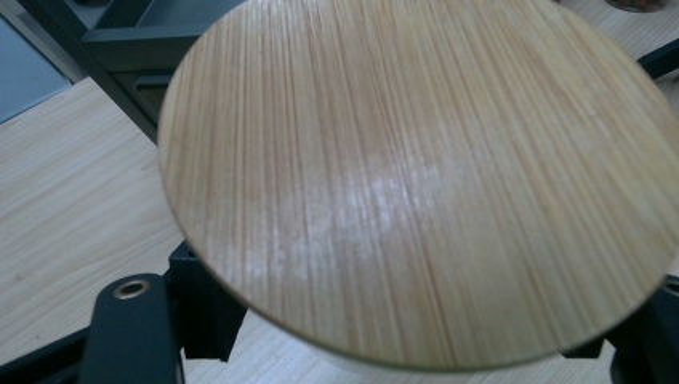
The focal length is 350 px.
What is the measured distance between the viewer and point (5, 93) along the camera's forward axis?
4.065 feet

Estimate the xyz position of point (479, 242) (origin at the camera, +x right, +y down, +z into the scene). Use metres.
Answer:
(0.022, 0.008, 0.056)

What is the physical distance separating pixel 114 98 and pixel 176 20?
62mm

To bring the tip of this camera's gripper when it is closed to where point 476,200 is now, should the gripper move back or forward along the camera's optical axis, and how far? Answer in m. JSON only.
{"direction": "back", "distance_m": 0.055}

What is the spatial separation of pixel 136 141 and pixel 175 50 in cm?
18.2

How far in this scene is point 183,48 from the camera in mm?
173

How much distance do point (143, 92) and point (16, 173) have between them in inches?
8.83

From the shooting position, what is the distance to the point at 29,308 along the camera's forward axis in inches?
9.58

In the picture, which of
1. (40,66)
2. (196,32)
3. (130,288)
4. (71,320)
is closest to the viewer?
(130,288)

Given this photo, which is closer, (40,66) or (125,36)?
(125,36)

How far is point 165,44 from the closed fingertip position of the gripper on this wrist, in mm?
139

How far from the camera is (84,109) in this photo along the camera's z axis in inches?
13.96

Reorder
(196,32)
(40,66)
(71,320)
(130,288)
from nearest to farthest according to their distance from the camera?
(130,288)
(196,32)
(71,320)
(40,66)

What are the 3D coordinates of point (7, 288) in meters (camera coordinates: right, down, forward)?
(-0.244, 0.071, 0.254)

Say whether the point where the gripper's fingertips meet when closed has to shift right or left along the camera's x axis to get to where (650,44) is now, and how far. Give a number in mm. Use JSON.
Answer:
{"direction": "right", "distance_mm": 277}

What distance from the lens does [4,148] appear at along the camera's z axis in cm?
33.7

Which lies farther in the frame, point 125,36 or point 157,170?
point 157,170

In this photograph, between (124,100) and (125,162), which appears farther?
(125,162)

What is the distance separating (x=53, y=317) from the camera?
23.7cm

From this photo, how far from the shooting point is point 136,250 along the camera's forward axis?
0.26 meters

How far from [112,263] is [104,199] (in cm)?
6.4

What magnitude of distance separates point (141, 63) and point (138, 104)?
0.129ft

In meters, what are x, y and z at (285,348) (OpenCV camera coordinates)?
(-0.032, 0.093, 0.207)

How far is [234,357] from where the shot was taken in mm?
207

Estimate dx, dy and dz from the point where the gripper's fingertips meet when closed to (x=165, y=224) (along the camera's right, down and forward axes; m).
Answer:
(-0.143, 0.017, 0.151)

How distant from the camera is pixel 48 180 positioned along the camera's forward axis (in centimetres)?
30.8

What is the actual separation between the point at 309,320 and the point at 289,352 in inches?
6.85
